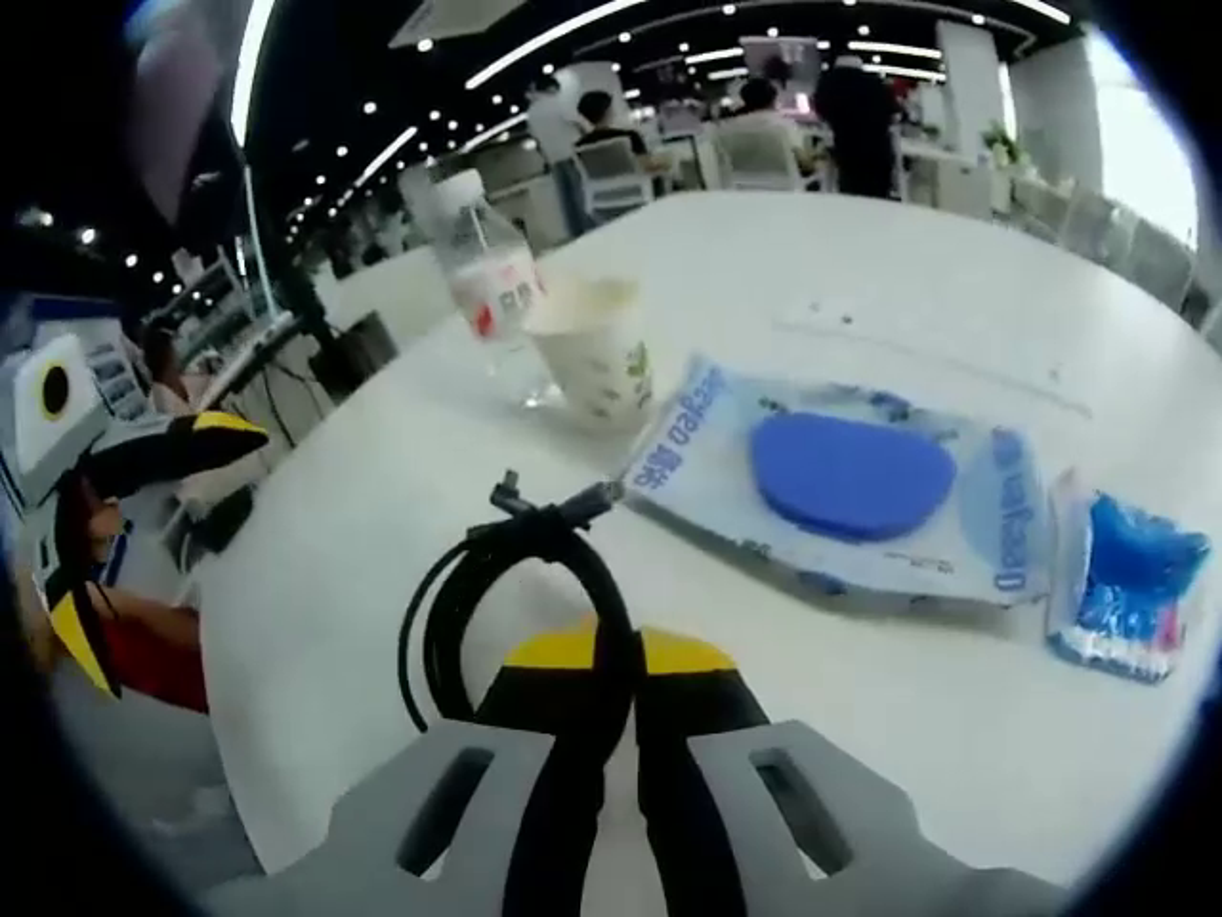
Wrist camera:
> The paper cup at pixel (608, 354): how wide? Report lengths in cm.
5.5 centimeters or so.
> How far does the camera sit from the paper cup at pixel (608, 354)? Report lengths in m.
It's 0.210 meters away.
